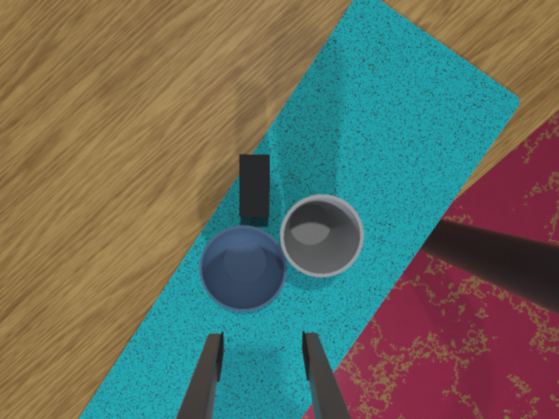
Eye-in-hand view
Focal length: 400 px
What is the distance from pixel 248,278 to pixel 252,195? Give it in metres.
0.10
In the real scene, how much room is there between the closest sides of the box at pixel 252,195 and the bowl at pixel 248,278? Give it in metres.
0.01
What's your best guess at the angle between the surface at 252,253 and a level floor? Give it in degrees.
0
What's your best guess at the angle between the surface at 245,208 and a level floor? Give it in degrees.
0
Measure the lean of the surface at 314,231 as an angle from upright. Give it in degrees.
90
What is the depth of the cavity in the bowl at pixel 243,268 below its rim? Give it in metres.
0.04
